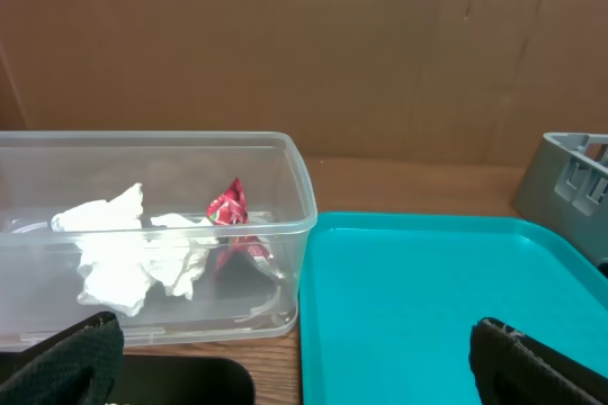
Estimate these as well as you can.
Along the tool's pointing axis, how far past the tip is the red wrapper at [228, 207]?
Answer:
28.2 cm
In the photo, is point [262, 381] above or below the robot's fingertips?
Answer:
Below
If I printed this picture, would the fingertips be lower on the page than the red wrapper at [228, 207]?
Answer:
Yep
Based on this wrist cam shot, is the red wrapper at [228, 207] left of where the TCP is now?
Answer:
Yep
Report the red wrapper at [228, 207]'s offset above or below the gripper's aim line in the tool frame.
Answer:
Down by 10.6 cm
